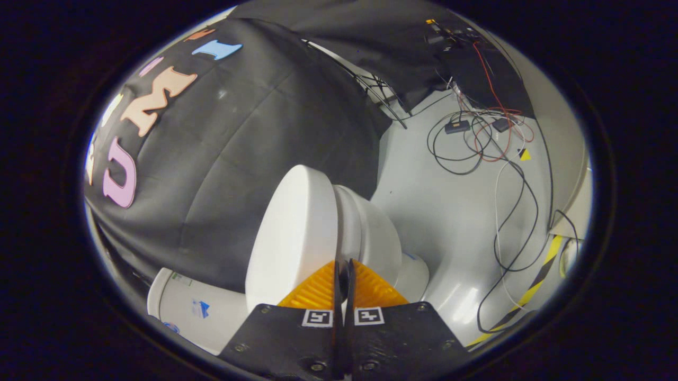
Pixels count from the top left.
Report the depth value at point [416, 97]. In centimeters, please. 86.4
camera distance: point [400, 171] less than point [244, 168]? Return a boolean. false
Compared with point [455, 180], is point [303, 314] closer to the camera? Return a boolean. true
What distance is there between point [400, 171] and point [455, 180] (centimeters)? 30.1
